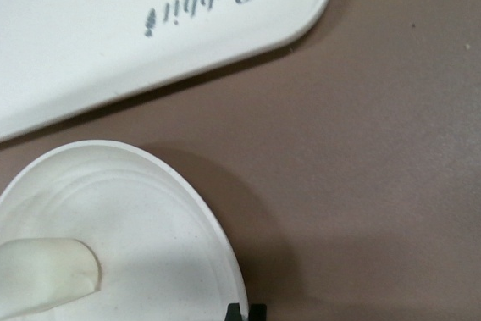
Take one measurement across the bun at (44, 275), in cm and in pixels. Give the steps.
Actual size ~ 3.8 cm
Edge pixels: (37, 238), (51, 307)
Size in pixels = sqrt((51 - 37)**2 + (307 - 238)**2) = 70 px
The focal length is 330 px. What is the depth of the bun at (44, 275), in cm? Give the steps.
Distance = focal length * actual size / size in pixels = 330 * 3.8 / 70 = 17.9 cm
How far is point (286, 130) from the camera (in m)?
0.174
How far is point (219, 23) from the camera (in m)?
0.183
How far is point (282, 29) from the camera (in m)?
0.172
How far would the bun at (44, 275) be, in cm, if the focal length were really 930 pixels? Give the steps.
Distance = focal length * actual size / size in pixels = 930 * 3.8 / 70 = 50.5 cm
